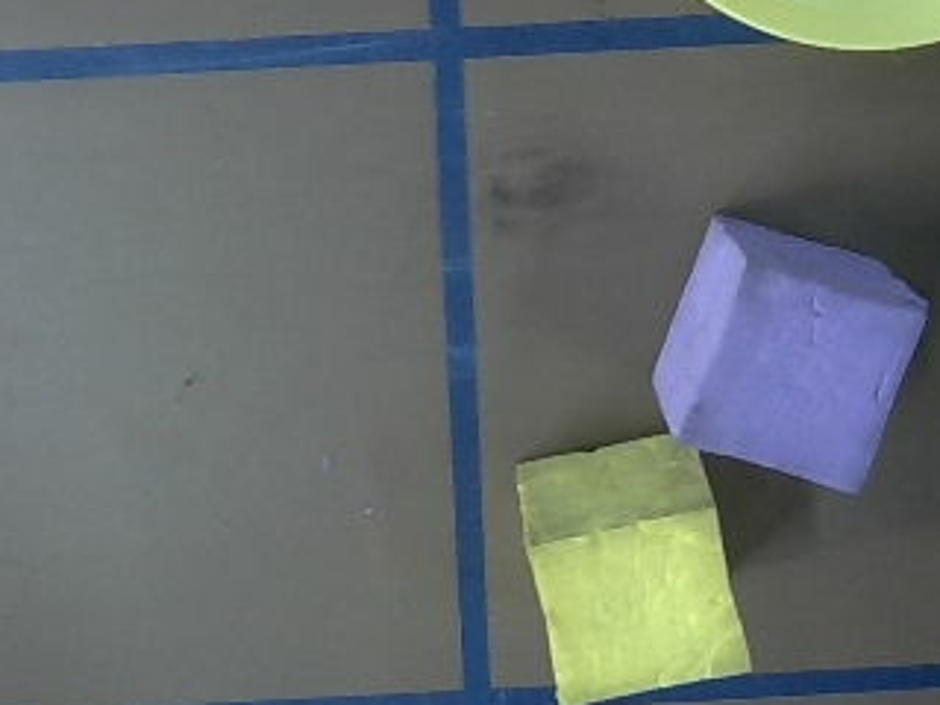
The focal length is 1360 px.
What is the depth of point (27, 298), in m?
0.45
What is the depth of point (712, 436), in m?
0.40
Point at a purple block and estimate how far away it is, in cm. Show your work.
Position in the image: (794, 336)
Endpoints: (676, 313), (893, 394)
Apparent size = √((893 − 676)² + (394 − 313)²) = 232 px
True size ≈ 7.4 cm
Distance from the camera = focal length × true size ÷ apparent size = 1360 × 7.4 ÷ 232 = 43.4 cm
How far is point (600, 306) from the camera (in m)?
0.46
